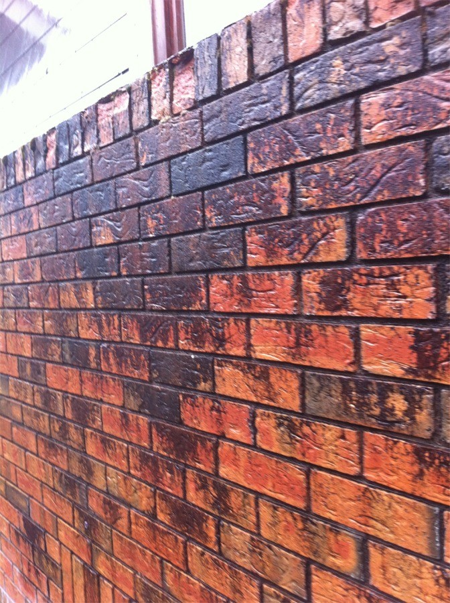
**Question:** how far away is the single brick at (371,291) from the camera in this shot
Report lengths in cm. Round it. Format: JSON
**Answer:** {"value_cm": 83}

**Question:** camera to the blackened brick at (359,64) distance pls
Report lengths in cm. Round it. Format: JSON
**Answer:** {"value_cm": 83}

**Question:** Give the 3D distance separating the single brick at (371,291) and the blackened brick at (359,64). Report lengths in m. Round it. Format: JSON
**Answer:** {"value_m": 0.30}

